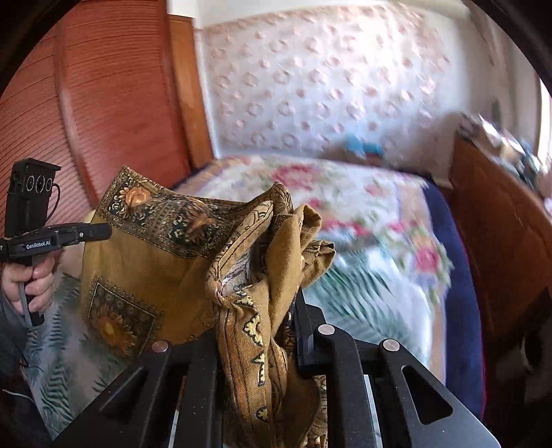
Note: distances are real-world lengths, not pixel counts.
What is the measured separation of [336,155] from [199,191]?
1.283 m

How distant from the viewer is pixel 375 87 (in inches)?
50.78

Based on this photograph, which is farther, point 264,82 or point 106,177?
point 264,82

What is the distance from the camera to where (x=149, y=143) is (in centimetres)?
99.2

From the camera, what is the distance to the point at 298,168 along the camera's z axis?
127.8 cm

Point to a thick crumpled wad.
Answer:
[262, 276]

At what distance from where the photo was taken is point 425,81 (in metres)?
1.056

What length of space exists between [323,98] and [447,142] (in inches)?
46.70

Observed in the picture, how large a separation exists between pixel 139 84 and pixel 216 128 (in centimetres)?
130.0

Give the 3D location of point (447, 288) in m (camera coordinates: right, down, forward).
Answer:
(0.567, 0.177, 0.516)

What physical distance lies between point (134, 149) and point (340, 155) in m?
1.588

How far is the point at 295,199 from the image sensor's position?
0.994m

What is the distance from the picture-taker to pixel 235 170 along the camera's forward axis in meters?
1.312

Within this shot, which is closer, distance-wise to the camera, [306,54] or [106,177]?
[106,177]

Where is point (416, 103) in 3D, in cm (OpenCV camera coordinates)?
(116.8, -108.0, 121.5)

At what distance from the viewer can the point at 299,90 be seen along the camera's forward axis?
1533 mm

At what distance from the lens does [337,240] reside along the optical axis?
0.745 metres

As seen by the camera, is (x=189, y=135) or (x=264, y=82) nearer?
(x=264, y=82)
